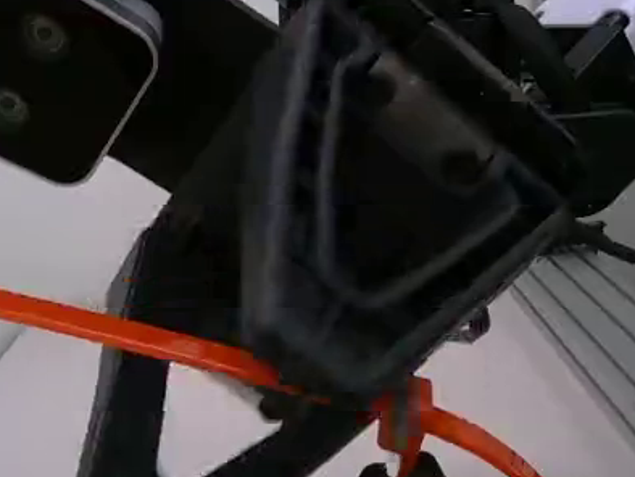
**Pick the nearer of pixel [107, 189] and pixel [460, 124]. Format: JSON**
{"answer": "pixel [460, 124]"}

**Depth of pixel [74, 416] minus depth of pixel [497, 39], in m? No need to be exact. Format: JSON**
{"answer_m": 0.48}

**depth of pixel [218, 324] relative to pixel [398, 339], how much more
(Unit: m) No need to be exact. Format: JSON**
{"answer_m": 0.06}

